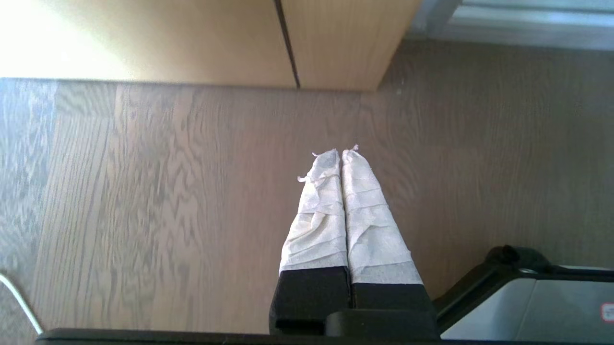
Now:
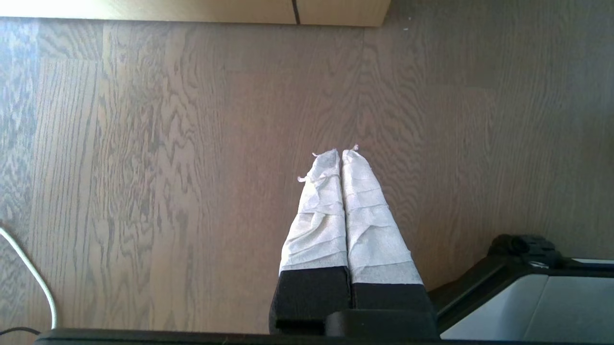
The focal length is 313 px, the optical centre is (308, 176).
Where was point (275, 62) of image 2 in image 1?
[276, 122]
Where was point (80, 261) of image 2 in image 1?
[81, 312]
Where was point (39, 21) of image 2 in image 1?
[58, 82]
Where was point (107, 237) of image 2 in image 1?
[109, 288]
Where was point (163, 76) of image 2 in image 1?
[170, 134]
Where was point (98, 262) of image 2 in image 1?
[99, 312]
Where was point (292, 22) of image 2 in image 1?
[293, 84]
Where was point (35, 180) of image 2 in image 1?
[43, 231]
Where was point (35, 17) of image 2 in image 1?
[54, 78]
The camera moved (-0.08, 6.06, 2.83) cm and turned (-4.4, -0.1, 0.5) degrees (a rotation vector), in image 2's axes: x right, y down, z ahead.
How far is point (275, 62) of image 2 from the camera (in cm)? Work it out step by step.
Match in image 1: (276, 122)
Lens distortion: small
Without the rotation = (276, 122) rotated by (4.4, 0.1, -0.5) degrees = (275, 97)
Disparity in y = 97 - 62 = 35 px
Pixels from centre = 97 - 176 = -79 px
Depth = (focal length * move down - pixels from centre * move ahead) / disparity = (313 * 6.06 - (-79) * 2.83) / 35 = (1896.78 - (-223.57)) / 35 = 2120.35 / 35 = 60.6 cm
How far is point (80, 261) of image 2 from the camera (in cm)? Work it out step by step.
Match in image 1: (81, 312)
Lens distortion: small
Without the rotation = (81, 312) rotated by (4.4, 0.1, -0.5) degrees = (90, 286)
Disparity in y = 286 - 261 = 25 px
Pixels from centre = 286 - 176 = 110 px
Depth = (focal length * move down - pixels from centre * move ahead) / disparity = (313 * 6.06 - 110 * 2.83) / 25 = (1896.78 - 311.3) / 25 = 1585.48 / 25 = 63.4 cm
